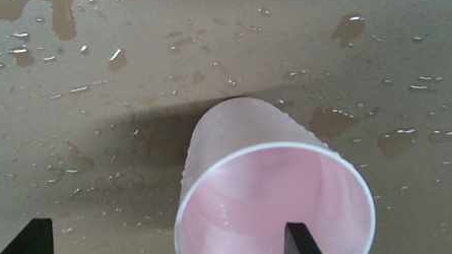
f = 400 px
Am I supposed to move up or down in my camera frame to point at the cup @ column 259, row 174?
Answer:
up
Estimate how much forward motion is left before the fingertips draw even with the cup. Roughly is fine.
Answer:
6 cm
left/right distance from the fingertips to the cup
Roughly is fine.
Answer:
right: 5 cm
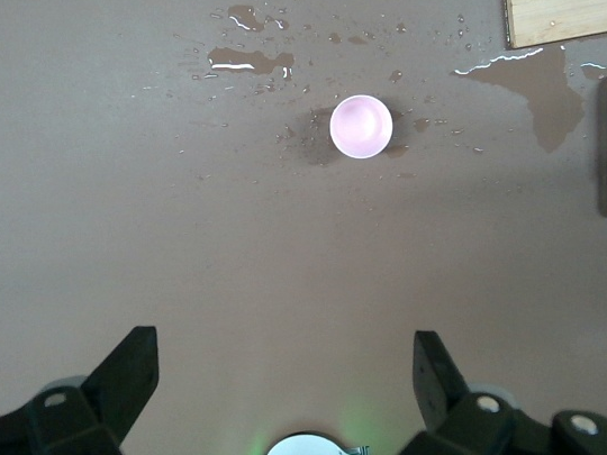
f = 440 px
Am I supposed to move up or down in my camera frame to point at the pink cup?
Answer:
up
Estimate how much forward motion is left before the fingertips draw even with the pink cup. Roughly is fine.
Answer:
43 cm
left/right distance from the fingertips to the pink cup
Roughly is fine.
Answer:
right: 7 cm
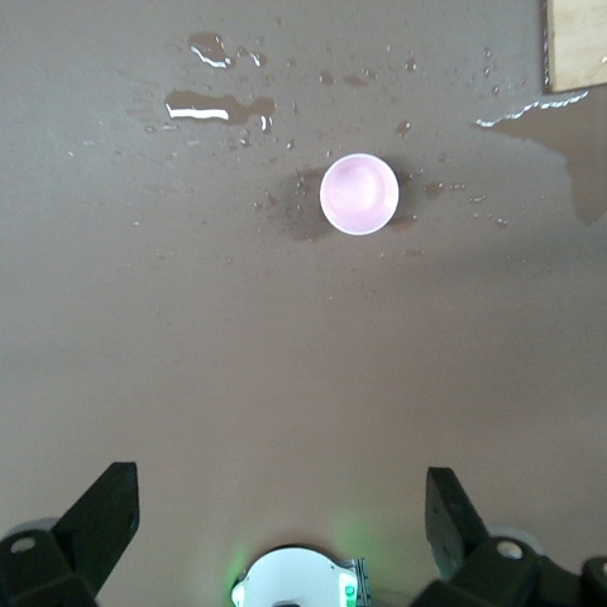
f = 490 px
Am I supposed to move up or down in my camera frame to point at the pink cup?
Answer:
up
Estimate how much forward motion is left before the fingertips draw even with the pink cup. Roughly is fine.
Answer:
34 cm
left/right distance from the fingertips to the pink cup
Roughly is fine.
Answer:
right: 7 cm
